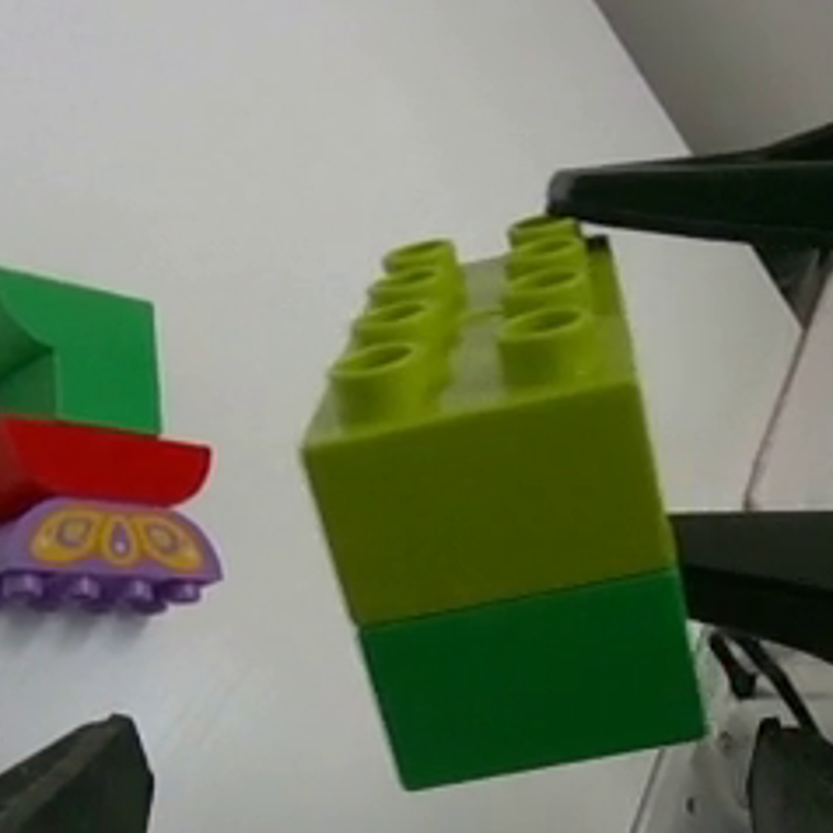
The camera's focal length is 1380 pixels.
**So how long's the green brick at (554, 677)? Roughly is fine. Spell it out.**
Three centimetres.

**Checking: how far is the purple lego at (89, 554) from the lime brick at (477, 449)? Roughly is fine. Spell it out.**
Twenty-four centimetres.

